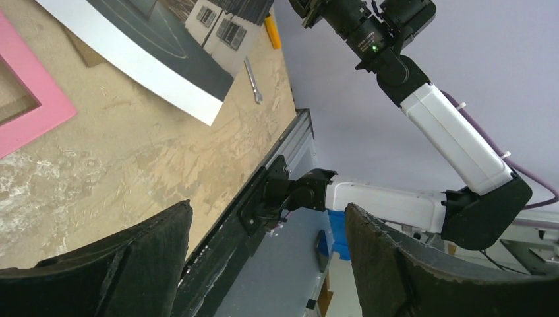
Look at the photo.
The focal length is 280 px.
the steel wrench at (259,99) left-right offset from the fingertips:
Left 1.6 inches
the steel wrench at (259,99) axial distance ahead of gripper:
15.3 inches
